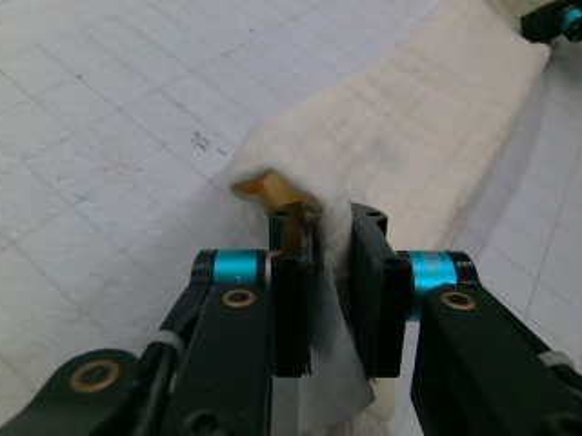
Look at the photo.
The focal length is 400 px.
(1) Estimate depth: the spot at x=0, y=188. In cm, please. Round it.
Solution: Approximately 12 cm.
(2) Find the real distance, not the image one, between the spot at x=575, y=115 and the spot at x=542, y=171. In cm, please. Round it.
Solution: Around 7 cm.
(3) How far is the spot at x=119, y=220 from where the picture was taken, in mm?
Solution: 125 mm or so.
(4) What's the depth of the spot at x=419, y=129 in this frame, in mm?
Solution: Around 175 mm.
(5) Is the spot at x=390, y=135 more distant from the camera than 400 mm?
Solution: no
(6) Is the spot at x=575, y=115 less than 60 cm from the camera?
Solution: yes
